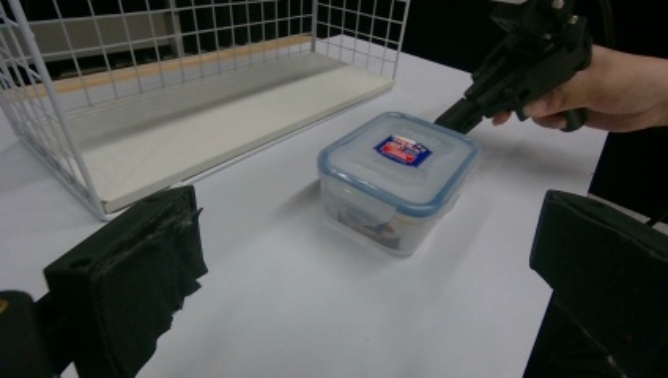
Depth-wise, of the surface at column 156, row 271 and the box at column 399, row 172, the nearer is the surface at column 156, row 271.
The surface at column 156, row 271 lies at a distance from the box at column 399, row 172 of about 185 mm.
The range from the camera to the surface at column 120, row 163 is 273 mm.
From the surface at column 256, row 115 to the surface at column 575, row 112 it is 311 mm.
